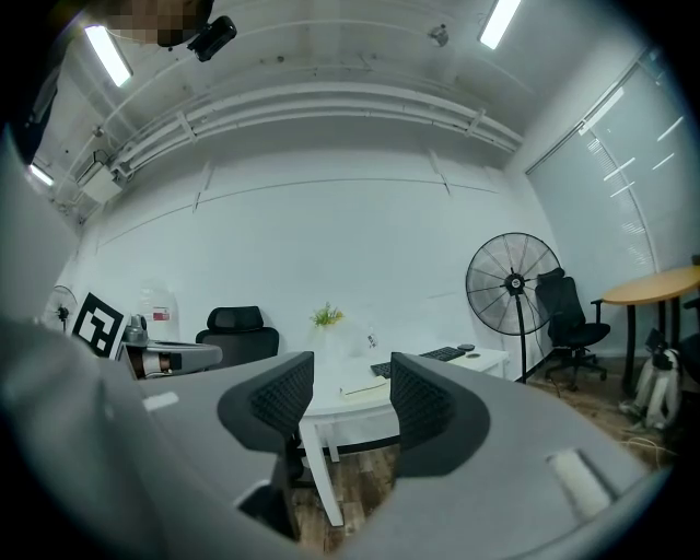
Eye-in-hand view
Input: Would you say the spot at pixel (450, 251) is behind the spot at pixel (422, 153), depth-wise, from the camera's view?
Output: no
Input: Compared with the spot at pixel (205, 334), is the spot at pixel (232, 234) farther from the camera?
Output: yes
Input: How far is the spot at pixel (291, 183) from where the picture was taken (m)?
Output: 1.28
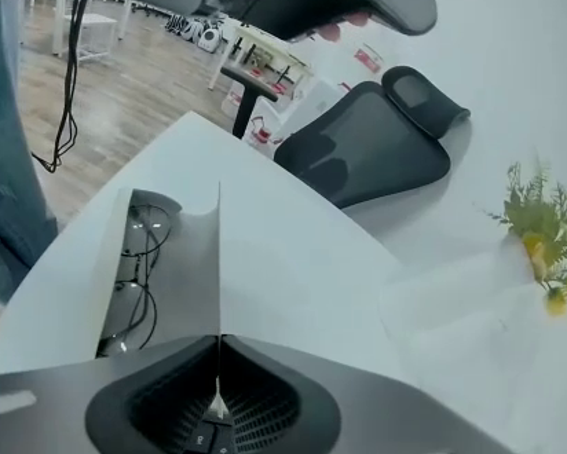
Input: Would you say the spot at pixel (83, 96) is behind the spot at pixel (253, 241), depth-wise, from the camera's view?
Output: yes
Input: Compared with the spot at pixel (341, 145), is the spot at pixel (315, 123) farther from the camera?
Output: yes
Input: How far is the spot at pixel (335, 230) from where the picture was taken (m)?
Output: 0.36
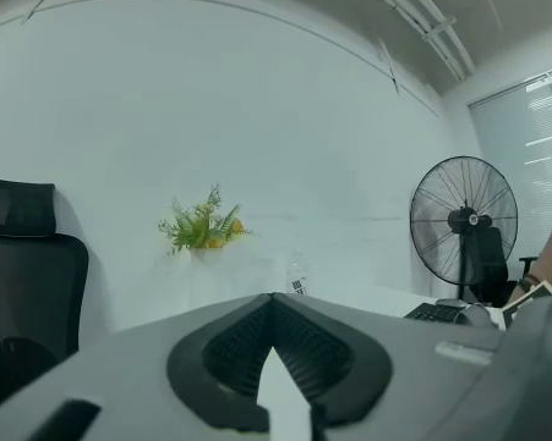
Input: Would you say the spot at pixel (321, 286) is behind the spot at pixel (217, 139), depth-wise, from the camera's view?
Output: yes
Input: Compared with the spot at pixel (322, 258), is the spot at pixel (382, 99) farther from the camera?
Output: yes
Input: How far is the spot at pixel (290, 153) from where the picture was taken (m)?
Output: 0.65
